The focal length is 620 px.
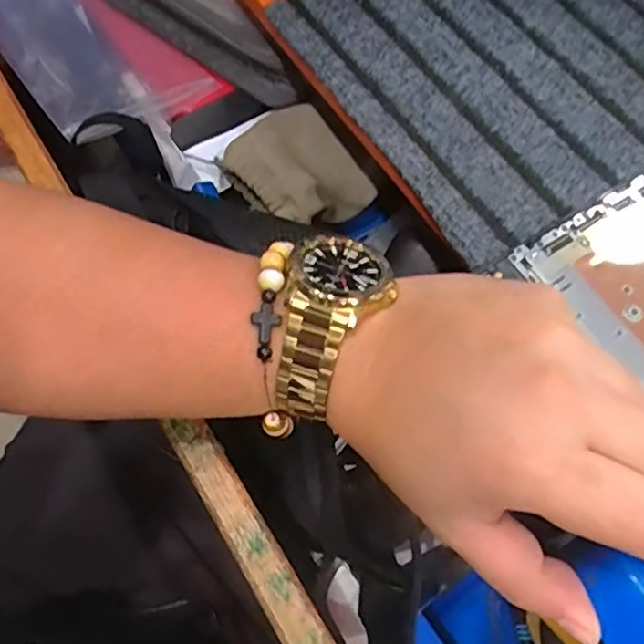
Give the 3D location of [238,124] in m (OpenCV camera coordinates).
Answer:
(-0.065, -0.154, 0.483)

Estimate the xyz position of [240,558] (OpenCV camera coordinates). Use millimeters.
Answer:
(-34, 98, 256)

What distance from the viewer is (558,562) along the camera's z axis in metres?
0.226

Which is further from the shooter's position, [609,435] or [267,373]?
[267,373]

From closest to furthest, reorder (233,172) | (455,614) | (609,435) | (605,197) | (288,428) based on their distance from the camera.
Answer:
(609,435), (288,428), (605,197), (455,614), (233,172)

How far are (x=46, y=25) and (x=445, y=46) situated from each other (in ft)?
1.123

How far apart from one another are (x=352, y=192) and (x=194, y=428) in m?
0.215

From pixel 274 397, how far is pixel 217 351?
0.030 m

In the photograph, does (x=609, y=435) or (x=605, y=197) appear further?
(x=605, y=197)

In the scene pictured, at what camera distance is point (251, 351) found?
233 millimetres

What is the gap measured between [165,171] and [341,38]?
0.155m

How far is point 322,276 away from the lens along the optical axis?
0.237 m

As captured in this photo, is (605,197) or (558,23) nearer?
(605,197)

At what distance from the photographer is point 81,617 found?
381mm

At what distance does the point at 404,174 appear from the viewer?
1.103ft

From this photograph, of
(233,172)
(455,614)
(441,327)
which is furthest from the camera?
(233,172)

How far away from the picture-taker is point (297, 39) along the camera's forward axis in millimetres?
381

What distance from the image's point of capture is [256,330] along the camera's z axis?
23.2 centimetres

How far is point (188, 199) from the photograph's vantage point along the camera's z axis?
0.385 meters

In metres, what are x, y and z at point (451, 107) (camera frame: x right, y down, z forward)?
(0.075, -0.124, 0.358)

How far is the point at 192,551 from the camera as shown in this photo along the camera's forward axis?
1.390 feet

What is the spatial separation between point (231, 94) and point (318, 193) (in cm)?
13.5

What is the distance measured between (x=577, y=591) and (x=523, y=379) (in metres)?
0.088
